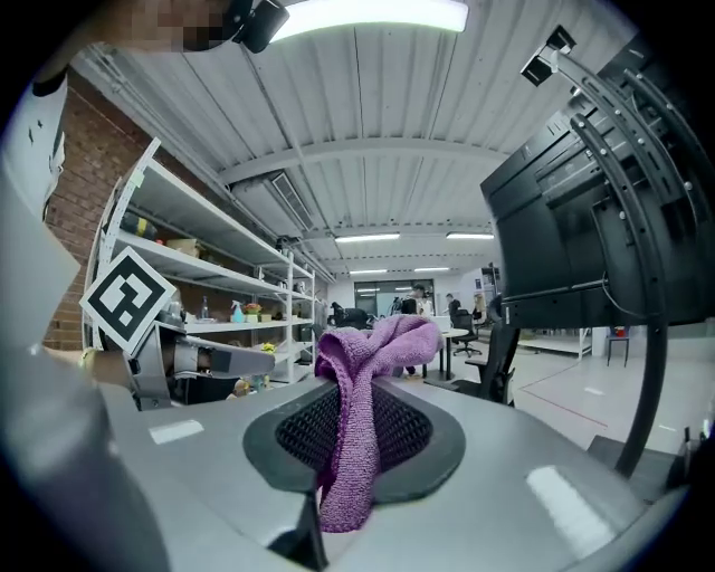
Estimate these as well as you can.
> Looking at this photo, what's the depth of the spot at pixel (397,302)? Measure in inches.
About 104.0 inches.
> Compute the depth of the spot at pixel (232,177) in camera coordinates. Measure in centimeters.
Maybe 153.4 centimeters.
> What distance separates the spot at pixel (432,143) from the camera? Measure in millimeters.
Maybe 1401 millimeters.
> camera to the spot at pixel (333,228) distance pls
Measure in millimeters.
Around 3347 millimeters.
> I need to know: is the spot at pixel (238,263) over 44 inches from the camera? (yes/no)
yes
